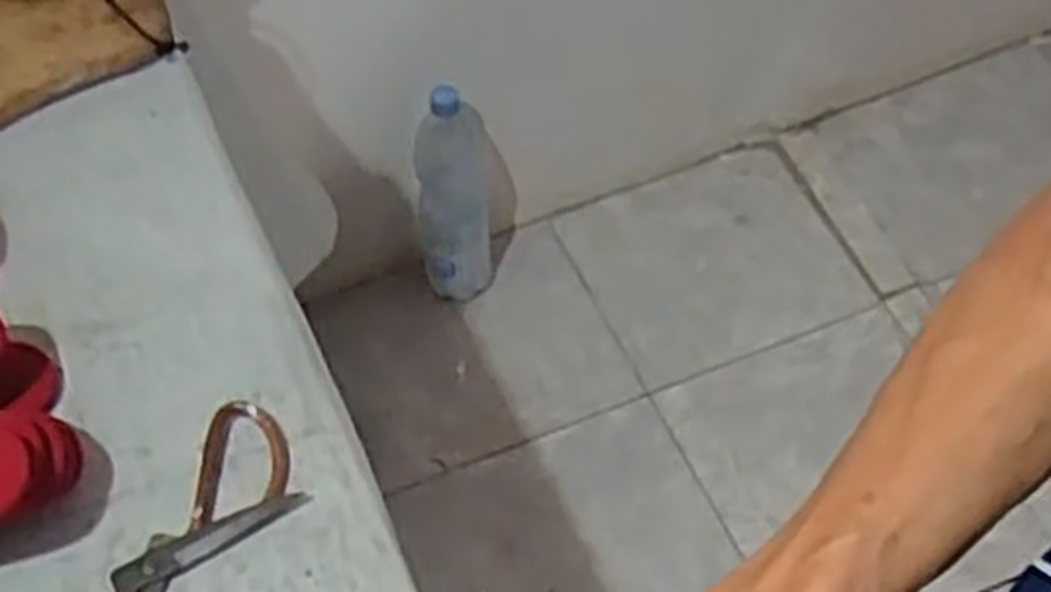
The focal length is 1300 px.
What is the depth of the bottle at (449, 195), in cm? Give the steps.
Edges: (446, 85), (458, 305)
Physical span ≈ 27.0 cm
Span in pixels = √((458 - 446)² + (305 - 85)²) = 220 px
Distance = focal length · physical span / span in pixels = 1300 · 27.0 / 220 = 159.5 cm
